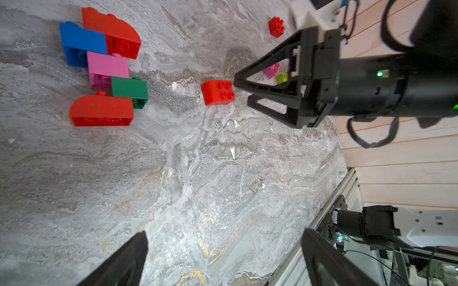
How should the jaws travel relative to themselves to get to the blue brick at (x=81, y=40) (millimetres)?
left by 127 millimetres, up by 103 millimetres, forward by 105 millimetres
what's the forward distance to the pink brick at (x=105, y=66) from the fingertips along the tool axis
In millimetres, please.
105 millimetres
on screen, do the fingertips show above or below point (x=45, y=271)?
above
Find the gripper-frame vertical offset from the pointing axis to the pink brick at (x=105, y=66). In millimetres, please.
up by 83 millimetres
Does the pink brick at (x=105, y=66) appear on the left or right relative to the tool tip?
left
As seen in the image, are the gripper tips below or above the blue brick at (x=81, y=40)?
below
